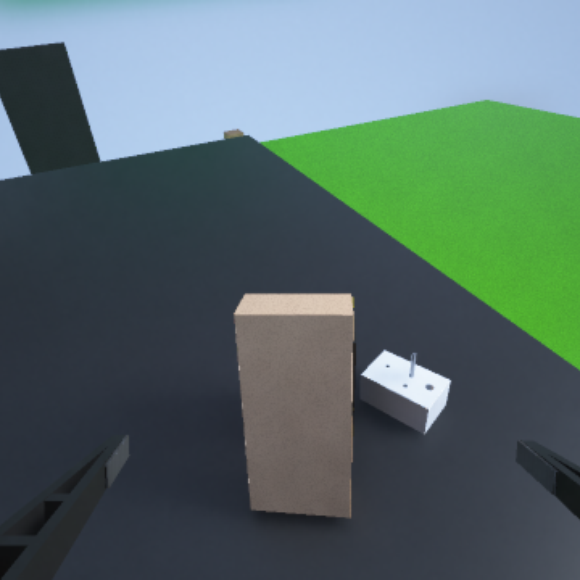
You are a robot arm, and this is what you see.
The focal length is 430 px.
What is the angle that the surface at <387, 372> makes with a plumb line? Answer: 90°.
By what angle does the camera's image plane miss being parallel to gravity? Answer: 34°.
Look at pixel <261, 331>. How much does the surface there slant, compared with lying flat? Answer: 75°.
